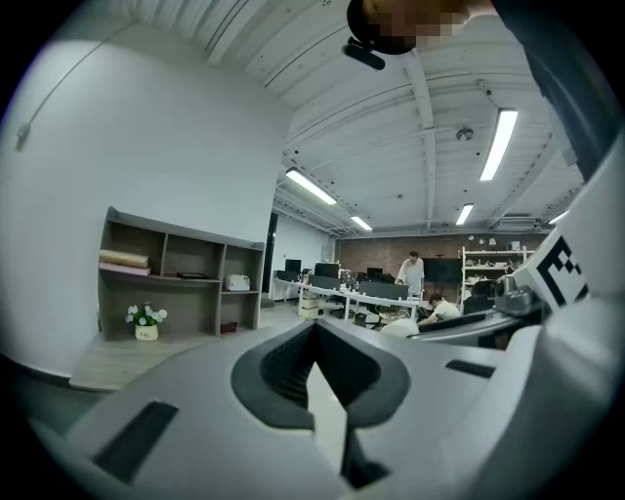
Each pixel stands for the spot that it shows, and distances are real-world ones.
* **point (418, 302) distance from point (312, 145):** 2.80 m
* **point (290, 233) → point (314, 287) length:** 2.19 m
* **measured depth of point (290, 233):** 4.61 m
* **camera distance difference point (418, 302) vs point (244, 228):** 0.95 m
